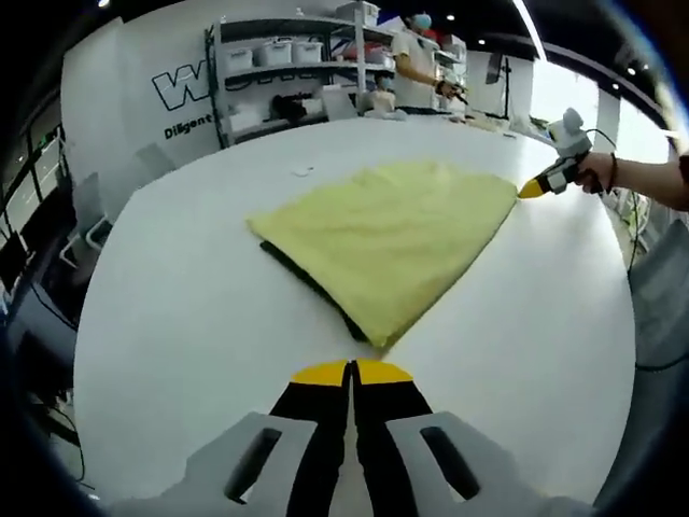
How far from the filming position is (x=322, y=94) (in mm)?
1702

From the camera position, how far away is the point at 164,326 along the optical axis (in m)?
0.150

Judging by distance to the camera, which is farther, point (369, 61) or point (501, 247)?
point (369, 61)

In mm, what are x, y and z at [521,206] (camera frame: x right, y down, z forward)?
(275, -82, 282)

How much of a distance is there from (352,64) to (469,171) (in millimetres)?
2339

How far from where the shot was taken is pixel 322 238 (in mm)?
226

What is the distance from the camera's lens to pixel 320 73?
7.223ft

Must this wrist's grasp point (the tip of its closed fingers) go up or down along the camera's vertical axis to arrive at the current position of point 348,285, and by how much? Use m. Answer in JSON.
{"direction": "up", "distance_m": 0.029}

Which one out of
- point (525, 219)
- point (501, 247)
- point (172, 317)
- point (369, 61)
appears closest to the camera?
point (172, 317)

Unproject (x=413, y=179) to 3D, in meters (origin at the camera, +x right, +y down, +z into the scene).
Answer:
(0.102, -0.123, 0.335)

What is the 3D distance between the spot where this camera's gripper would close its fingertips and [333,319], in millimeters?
38

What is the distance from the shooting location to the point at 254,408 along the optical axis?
4.29 inches

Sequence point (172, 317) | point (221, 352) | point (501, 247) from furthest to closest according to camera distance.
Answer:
point (501, 247), point (172, 317), point (221, 352)

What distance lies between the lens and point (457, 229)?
0.749 ft

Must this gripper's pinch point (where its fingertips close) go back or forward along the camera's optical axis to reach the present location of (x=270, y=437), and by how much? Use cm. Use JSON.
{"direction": "back", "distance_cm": 7.1}

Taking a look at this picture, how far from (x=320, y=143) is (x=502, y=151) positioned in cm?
60.5

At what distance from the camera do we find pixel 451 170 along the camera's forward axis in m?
0.379

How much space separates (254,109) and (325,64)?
844mm

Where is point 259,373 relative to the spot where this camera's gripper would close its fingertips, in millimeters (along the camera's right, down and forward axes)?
(-56, 25, 4)

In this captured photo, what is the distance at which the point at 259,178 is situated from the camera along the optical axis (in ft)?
1.293

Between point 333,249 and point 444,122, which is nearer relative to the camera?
point 333,249

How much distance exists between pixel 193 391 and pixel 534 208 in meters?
0.483

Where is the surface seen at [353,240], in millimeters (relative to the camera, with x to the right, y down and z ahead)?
(4, -17, 222)

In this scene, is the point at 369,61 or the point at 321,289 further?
the point at 369,61

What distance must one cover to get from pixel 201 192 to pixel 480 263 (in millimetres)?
489

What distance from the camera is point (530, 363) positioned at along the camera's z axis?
0.113 m

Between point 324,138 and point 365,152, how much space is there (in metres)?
0.231
